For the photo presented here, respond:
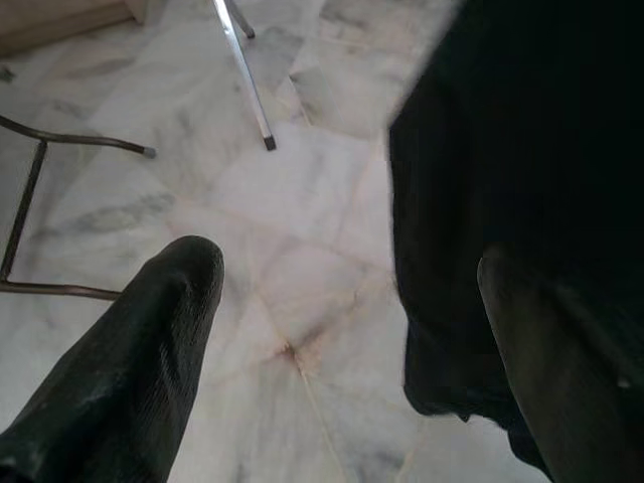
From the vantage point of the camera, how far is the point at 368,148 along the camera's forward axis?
894 millimetres

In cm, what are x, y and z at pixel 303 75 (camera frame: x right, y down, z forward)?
(-4.6, -43.0, 103.1)

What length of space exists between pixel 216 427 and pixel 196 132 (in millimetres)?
677

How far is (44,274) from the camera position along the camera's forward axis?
34.87 inches

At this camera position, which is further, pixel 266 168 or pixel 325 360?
pixel 266 168

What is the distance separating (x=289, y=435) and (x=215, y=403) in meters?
0.146

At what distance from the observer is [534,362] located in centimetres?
7.5

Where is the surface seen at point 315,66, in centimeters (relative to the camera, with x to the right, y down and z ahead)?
(-1.6, -45.8, 104.0)

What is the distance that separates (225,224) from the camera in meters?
0.873

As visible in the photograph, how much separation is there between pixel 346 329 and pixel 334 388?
10.5 cm

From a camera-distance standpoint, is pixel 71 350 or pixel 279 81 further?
pixel 279 81

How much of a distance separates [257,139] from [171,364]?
3.076 ft

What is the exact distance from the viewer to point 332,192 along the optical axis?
86.2 cm

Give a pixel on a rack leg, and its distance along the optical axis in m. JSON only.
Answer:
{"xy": [245, 76], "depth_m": 0.871}

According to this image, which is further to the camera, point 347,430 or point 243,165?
point 243,165

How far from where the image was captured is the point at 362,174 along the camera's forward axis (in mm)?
868

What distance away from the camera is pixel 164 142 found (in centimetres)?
100.6

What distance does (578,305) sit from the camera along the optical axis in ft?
0.220
